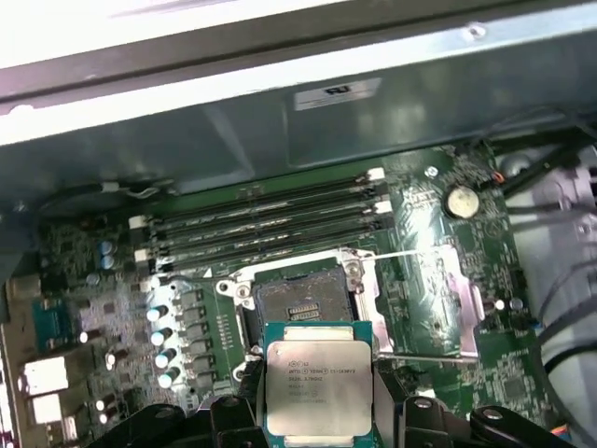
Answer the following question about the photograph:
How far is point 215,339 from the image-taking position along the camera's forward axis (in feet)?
0.769

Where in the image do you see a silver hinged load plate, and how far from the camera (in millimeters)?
(438,299), 237 millimeters

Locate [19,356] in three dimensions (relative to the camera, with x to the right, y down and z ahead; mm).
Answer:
(-157, 72, 206)

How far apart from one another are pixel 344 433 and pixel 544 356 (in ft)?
0.576

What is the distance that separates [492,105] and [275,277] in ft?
0.505

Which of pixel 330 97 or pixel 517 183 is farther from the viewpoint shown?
pixel 517 183

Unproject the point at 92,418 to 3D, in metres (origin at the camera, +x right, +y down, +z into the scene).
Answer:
(-0.129, 0.119, 0.230)

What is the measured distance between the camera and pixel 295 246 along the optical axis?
0.776 feet

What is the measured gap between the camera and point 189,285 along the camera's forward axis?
0.236 m

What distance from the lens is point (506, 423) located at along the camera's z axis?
0.100 m

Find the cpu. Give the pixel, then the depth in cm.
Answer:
[319,386], 14.9 cm

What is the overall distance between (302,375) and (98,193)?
14.4 cm

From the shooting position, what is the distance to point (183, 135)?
0.142 metres

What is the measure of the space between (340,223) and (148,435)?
0.551 ft

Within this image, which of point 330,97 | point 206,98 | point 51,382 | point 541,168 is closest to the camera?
point 206,98

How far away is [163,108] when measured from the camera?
9.0cm

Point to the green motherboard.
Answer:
(485, 234)

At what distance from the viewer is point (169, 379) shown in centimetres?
22.5

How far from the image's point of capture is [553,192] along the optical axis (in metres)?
0.256

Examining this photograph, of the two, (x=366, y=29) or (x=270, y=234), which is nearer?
(x=366, y=29)
